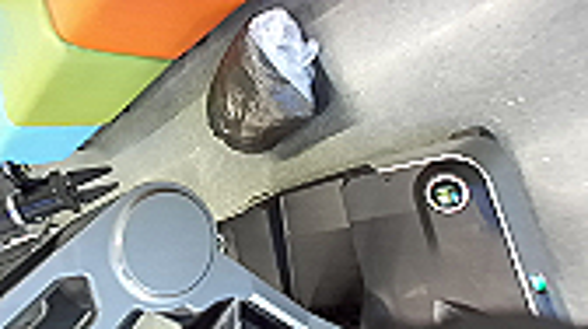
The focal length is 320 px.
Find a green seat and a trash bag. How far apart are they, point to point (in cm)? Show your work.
Green seat: pixel (71, 85), depth ≈ 100.2 cm
Trash bag: pixel (260, 106), depth ≈ 76.0 cm
Gap in the image plane ≈ 63.5 cm
Depth gap = 100.2 − 76.0 = 24.2 cm
Distance = √(gap in the image plane² + depth gap²) = √(63.5² + 24.2²) = 68.0 cm
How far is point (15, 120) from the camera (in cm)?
113.6
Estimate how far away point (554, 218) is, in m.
0.601
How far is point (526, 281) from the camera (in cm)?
39.9
